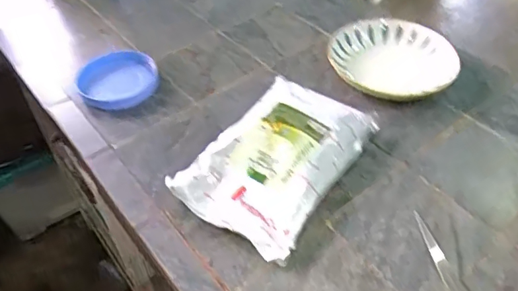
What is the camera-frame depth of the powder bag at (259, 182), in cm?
63.1
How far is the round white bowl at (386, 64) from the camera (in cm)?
77.5
